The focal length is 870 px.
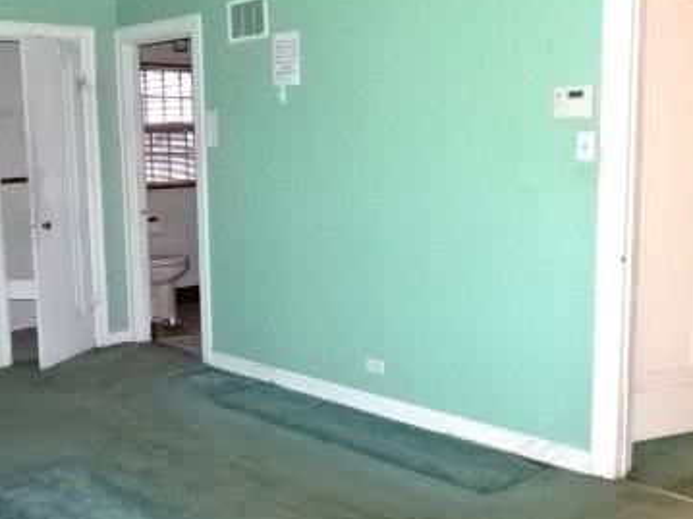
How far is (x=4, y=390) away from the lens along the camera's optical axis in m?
4.58

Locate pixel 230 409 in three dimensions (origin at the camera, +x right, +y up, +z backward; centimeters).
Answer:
(-57, -74, -429)

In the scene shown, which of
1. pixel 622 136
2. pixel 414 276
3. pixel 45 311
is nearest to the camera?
pixel 622 136

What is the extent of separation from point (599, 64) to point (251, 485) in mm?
2039

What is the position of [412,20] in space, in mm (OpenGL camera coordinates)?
(277, 1035, -3834)

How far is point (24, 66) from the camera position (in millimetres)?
4794

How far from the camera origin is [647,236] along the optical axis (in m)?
3.82

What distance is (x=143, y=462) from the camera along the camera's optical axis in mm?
3598

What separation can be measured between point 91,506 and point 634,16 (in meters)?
2.63

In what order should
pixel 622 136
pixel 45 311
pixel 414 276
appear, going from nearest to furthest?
pixel 622 136 → pixel 414 276 → pixel 45 311

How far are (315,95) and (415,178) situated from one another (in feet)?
2.39

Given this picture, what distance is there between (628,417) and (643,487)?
0.85 feet

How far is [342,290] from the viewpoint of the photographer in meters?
4.31

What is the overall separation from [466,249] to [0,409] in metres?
2.43

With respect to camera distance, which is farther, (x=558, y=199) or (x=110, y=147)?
(x=110, y=147)

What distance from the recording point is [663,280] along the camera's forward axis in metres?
3.90

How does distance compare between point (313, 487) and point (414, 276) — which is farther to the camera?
point (414, 276)

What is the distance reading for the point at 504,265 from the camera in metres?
3.68

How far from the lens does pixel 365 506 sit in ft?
10.6

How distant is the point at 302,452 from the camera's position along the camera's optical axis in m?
3.75

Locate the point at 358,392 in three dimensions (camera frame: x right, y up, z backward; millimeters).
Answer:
(51, -651, -4316)

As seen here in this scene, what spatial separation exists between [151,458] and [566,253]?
188 cm

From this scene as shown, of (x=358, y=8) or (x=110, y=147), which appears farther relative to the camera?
(x=110, y=147)
